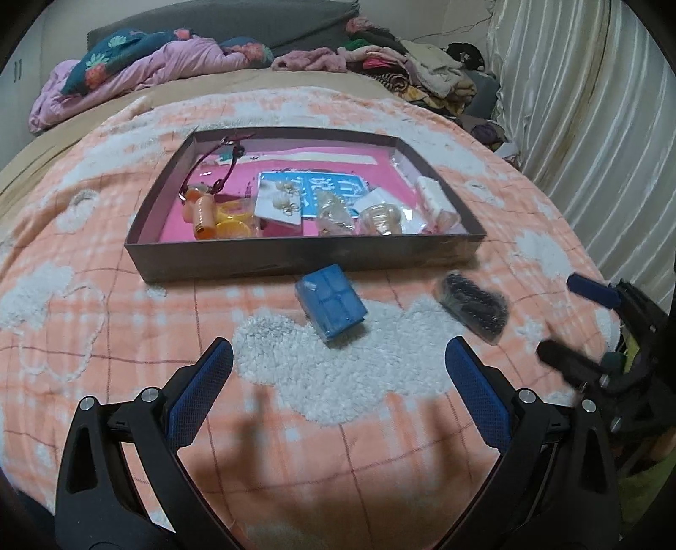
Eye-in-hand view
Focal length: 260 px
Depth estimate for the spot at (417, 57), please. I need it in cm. about 128.5 centimetres
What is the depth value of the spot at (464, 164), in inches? about 17.1 inches
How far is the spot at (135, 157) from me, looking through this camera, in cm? about 27.9 centimetres
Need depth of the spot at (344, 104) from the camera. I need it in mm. about 601 millimetres
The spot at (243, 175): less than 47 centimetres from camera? yes
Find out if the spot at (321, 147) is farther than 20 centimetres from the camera yes
